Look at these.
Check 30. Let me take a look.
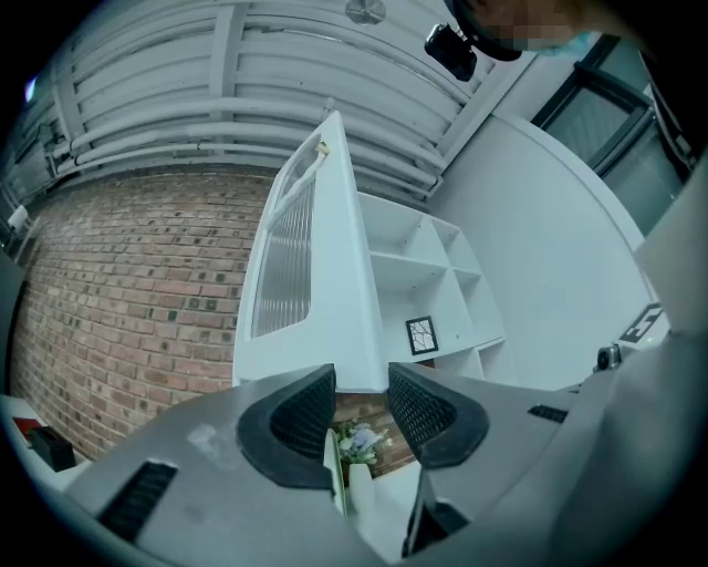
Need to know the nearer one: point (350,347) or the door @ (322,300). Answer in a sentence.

Checking point (350,347) against the door @ (322,300), the one with less depth is point (350,347).

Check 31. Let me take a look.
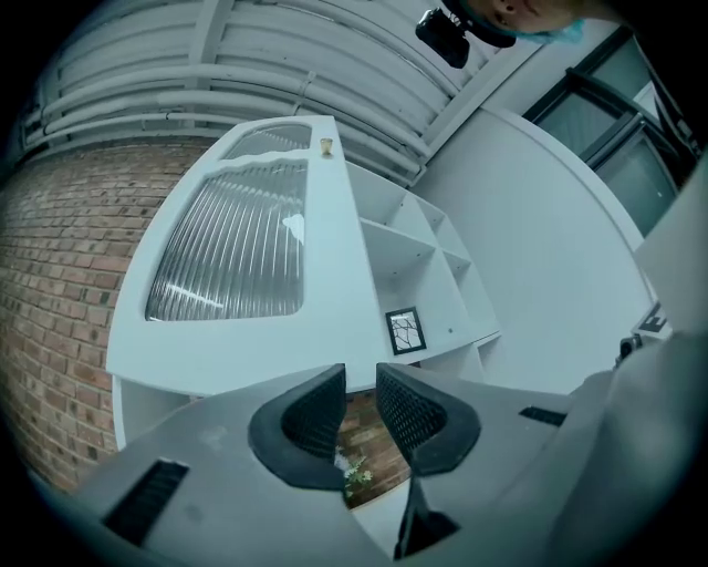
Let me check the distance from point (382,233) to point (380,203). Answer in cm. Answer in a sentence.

The distance separating point (382,233) and point (380,203) is roughly 34.6 centimeters.

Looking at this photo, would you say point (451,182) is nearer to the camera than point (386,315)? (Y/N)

N

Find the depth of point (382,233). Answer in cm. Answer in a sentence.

Along the camera's viewing axis, point (382,233) is 43.3 centimeters out.

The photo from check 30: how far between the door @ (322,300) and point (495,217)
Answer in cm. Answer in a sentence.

The actual distance between the door @ (322,300) and point (495,217) is close to 139.9 centimeters.

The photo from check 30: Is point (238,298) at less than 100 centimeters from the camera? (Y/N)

Y

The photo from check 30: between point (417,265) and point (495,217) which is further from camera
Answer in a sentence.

As for point (417,265) and point (495,217), the farther away is point (495,217).

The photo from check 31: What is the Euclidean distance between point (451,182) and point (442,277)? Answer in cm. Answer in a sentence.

From point (451,182) to point (442,277) it is 111.6 centimeters.

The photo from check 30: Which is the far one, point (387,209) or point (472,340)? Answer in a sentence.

Measured from the camera, the farther of point (387,209) and point (472,340) is point (387,209).

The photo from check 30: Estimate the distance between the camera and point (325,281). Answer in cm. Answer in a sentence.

By my estimate, point (325,281) is 13.6 centimeters from the camera.

